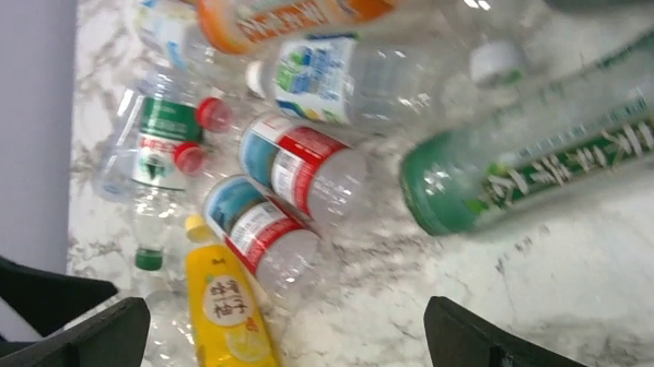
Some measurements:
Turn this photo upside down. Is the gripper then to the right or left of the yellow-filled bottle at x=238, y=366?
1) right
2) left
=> 2
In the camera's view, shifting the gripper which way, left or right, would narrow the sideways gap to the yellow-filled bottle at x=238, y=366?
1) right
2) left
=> 2
